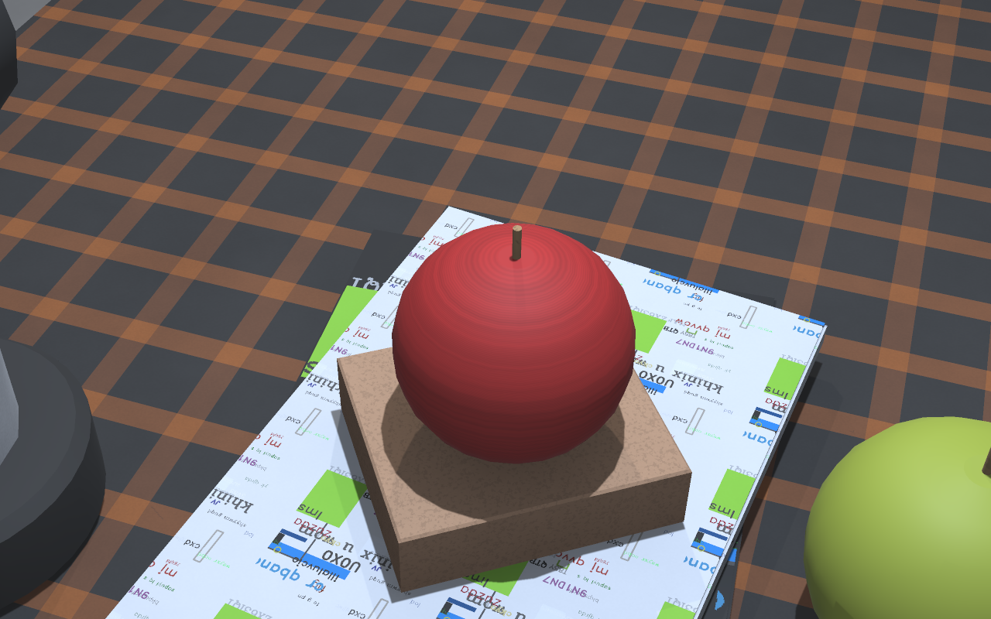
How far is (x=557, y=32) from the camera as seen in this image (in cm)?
68.0

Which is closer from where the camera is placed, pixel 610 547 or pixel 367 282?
pixel 610 547

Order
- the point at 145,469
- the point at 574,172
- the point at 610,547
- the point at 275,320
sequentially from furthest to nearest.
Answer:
the point at 574,172 > the point at 275,320 > the point at 145,469 > the point at 610,547

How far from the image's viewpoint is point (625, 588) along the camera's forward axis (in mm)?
405

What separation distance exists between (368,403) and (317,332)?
0.096 m

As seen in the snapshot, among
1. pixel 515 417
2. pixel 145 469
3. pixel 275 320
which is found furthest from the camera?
pixel 275 320

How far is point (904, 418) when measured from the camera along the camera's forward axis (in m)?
0.487

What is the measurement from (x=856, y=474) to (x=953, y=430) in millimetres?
30

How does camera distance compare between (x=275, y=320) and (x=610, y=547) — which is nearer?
(x=610, y=547)

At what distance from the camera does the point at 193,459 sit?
1.533 ft

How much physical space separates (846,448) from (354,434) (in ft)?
0.565

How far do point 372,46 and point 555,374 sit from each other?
34.4cm

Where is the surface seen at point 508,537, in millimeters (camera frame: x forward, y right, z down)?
(400, 4, 67)

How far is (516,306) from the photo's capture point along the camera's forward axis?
36.7 cm

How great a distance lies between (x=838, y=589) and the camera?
1.228 ft

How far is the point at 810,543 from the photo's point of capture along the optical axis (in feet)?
1.279

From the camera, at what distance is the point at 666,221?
56.8 cm

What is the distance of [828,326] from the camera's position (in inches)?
20.55

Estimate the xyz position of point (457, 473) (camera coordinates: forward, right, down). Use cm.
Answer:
(40.4, -1.1, 4.9)

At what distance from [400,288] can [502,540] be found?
133 mm

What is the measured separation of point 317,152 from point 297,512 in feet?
0.729

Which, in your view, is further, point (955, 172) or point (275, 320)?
point (955, 172)

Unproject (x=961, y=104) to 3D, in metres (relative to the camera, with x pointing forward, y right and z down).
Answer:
(0.637, 0.217, -0.096)
